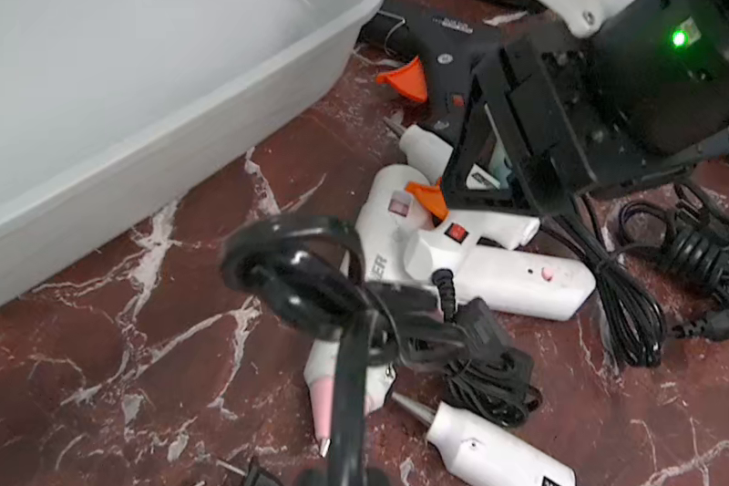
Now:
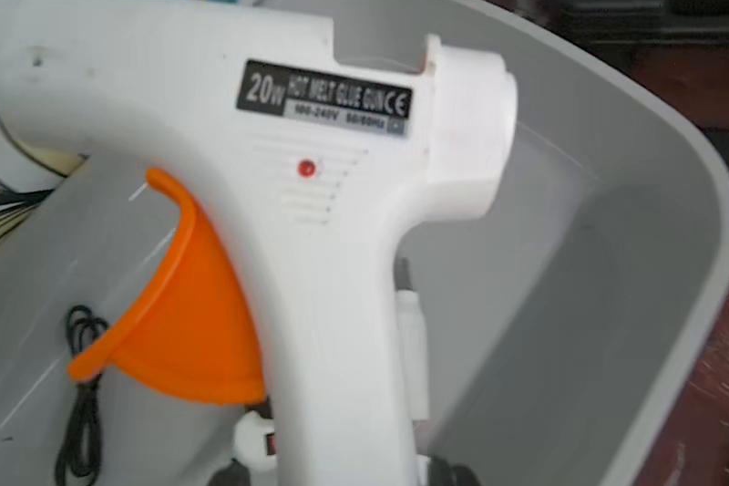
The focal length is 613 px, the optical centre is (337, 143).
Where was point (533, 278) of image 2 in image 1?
[252, 66]
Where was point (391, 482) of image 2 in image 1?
moved
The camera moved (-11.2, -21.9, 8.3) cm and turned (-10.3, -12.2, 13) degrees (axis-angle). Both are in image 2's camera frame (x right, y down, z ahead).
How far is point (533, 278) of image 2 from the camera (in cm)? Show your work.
Match in image 1: (252, 66)
Lens distortion: small, but non-square pixels can throw off triangulation
Depth by eye ≈ 39.1 cm
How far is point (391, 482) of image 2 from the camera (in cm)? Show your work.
Match in image 1: it moved, so can't triangulate
Depth by eye ≈ 8.4 cm
